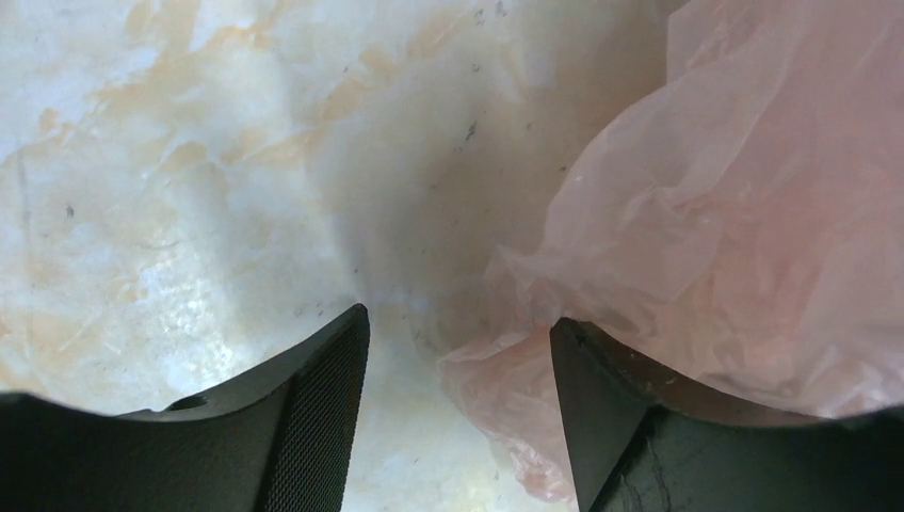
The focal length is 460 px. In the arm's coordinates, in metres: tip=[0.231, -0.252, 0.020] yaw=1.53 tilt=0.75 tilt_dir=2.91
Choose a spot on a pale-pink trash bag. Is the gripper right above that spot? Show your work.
Pale-pink trash bag: at (720, 250)
Where the gripper would land: (455, 308)
Gap right in the image ≈ 0.093 m
Gap up in the image ≈ 0.019 m
Image right, in the arm's axes = (cos(yaw), sin(yaw)) = (cos(1.53), sin(1.53)) = (0.041, 0.999)
Image up, in the arm's axes = (-sin(yaw), cos(yaw)) = (-0.999, 0.041)
Move = gap right × image right + gap up × image up = 0.093 × (0.041, 0.999) + 0.019 × (-0.999, 0.041) = (-0.015, 0.094) m
Goal = tip + move = (0.231, -0.252) + (-0.015, 0.094) = (0.216, -0.158) m
Length of the move = √((-0.015)² + 0.094²) = 0.095 m
Lined up (within 0.02 m)? 0.095 ≥ 0.02, so no
